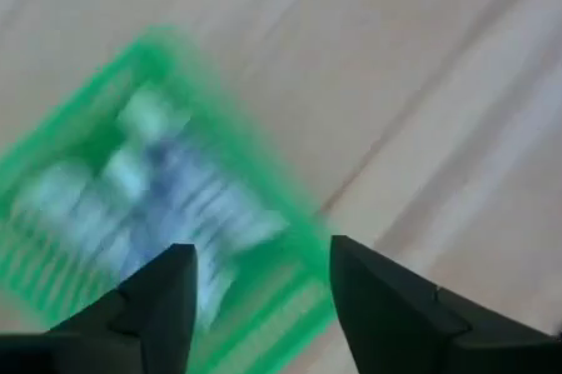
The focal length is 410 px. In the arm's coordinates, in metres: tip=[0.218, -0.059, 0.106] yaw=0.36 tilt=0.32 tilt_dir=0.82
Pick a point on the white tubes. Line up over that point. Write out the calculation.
White tubes: at (139, 202)
Spot straight below the gripper: (186, 176)
Gap right in the picture ~ -0.025 m
Gap up in the picture ~ -0.012 m
Picture right, in the arm's axes = (cos(yaw), sin(yaw)) = (cos(0.36), sin(0.36)) = (0.936, 0.352)
Picture up, in the arm's axes = (-sin(yaw), cos(yaw)) = (-0.352, 0.936)
Move = gap right * picture right + gap up * picture up = -0.025 * (0.936, 0.352) + (-0.012) * (-0.352, 0.936) = (-0.019, -0.020) m
Target = tip + move = (0.218, -0.059) + (-0.019, -0.020) = (0.199, -0.079) m
Distance to move = sqrt((-0.019)**2 + (-0.020)**2) = 0.028 m
Lined up before the move (within 0.02 m)? 0.028 >= 0.02, so no
